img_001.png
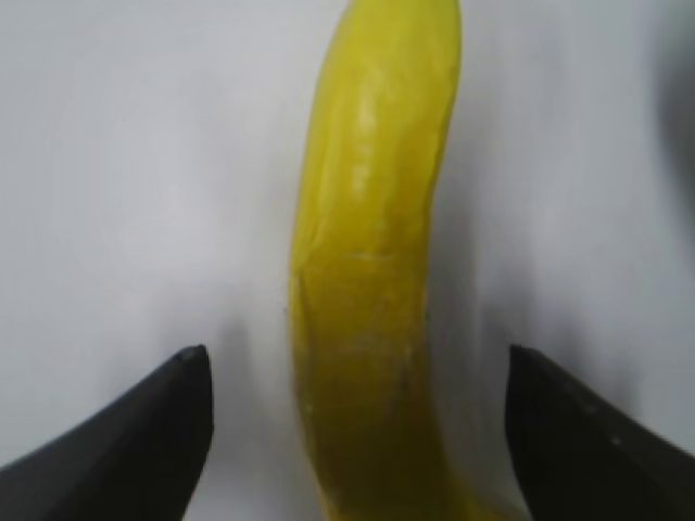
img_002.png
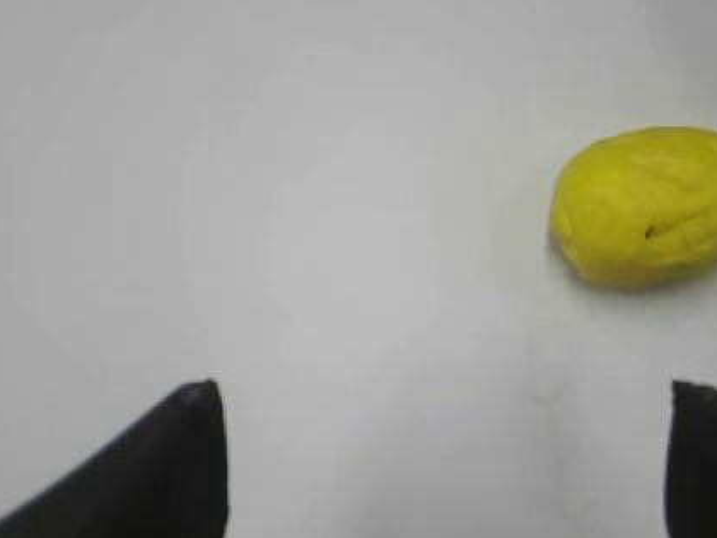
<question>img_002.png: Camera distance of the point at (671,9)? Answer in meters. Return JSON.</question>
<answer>{"value_m": 0.377}</answer>
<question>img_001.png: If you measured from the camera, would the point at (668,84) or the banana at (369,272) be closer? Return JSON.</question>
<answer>{"value": "banana at (369,272)"}</answer>
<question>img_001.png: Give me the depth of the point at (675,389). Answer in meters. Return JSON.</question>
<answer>{"value_m": 0.149}</answer>
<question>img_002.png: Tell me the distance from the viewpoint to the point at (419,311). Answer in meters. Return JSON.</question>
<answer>{"value_m": 0.359}</answer>
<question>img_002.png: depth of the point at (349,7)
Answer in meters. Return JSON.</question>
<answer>{"value_m": 0.395}</answer>
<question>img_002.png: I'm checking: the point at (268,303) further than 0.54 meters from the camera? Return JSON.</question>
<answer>{"value": false}</answer>
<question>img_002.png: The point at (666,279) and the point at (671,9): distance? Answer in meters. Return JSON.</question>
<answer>{"value_m": 0.140}</answer>
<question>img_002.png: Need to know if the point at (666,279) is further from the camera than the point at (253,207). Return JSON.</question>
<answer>{"value": false}</answer>
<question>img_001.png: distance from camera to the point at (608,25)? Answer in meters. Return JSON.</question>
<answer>{"value_m": 0.141}</answer>
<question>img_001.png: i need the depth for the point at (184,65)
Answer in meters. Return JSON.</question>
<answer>{"value_m": 0.141}</answer>
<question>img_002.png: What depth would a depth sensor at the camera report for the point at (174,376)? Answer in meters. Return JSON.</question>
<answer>{"value_m": 0.364}</answer>
